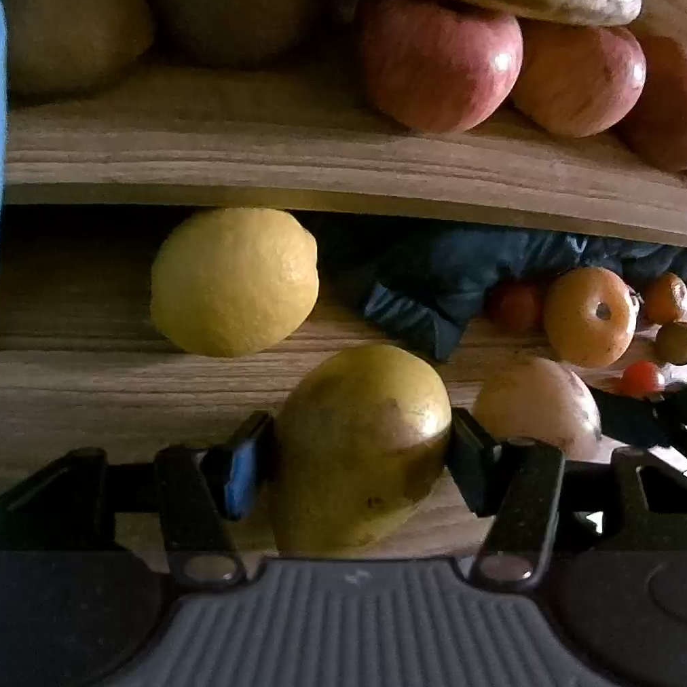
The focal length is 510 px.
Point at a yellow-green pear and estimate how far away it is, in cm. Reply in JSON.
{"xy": [364, 444], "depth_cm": 11.8}
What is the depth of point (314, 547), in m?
0.12
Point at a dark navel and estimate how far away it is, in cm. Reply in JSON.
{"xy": [604, 310], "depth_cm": 20.9}
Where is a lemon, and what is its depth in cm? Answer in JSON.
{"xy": [235, 281], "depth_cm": 15.4}
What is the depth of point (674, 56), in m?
0.19
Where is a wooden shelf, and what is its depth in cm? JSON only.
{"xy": [286, 155], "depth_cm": 15.8}
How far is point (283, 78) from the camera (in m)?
0.17
